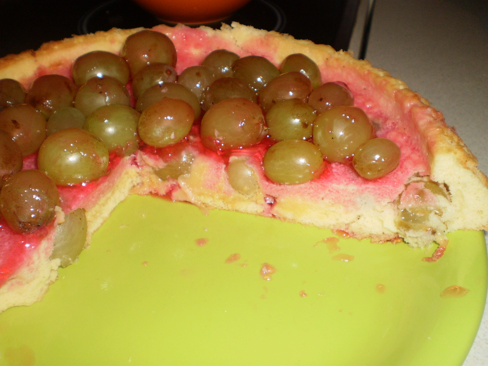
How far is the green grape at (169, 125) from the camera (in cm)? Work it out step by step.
Endpoints: (138, 122), (193, 122)
Actual size ≈ 2.4 cm
Size in the image = 193 - 138 = 55 px
Focal length ≈ 510 px
Depth = focal length × actual size / size in the image = 510 × 2.4 / 55 = 22.3 cm
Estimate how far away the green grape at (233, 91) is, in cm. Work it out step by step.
Endpoints: (202, 106), (256, 98)
Actual size ≈ 2.5 cm
Size in the image = √((256 - 202)² + (106 - 98)²) = 55 px
Depth = focal length × actual size / size in the image = 510 × 2.5 / 55 = 23.2 cm
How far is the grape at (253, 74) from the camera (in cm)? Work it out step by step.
Endpoints: (236, 59), (268, 82)
Actual size ≈ 1.9 cm
Size in the image = √((268 - 236)² + (82 - 59)²) = 39 px
Depth = focal length × actual size / size in the image = 510 × 1.9 / 39 = 24.8 cm
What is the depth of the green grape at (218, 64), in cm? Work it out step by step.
Endpoints: (205, 58), (239, 58)
Actual size ≈ 1.7 cm
Size in the image = 239 - 205 = 34 px
Depth = focal length × actual size / size in the image = 510 × 1.7 / 34 = 25.5 cm
